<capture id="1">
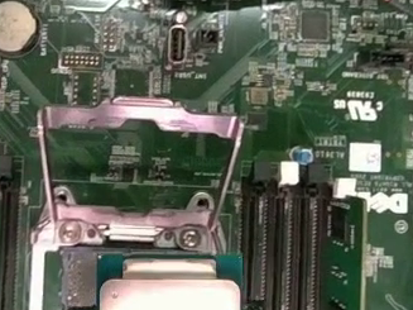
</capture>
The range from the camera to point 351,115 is 21 cm.
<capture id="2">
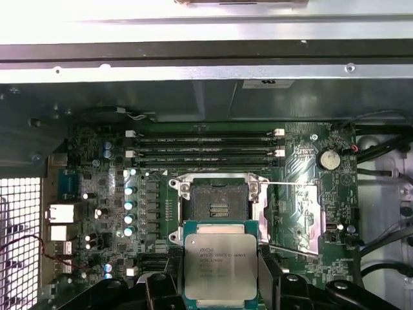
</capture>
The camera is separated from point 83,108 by 21 cm.
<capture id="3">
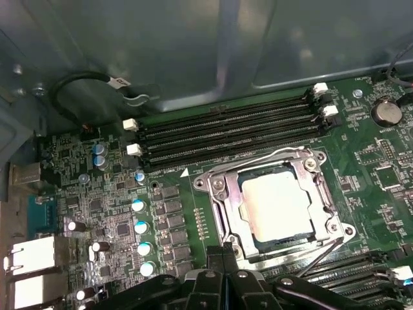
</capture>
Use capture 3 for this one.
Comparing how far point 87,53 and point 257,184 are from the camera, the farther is point 257,184.
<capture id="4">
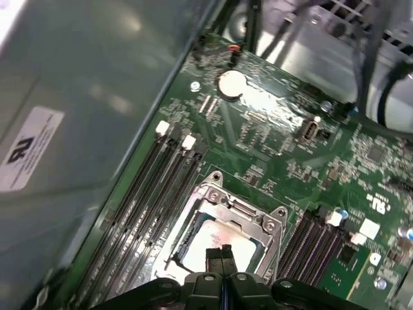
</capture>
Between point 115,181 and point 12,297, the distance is 9 cm.
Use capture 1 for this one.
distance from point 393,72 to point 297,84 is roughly 4 cm
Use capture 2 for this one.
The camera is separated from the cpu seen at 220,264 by 15 cm.
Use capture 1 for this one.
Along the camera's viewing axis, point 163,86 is 20 cm out.
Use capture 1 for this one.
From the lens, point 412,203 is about 22 cm away.
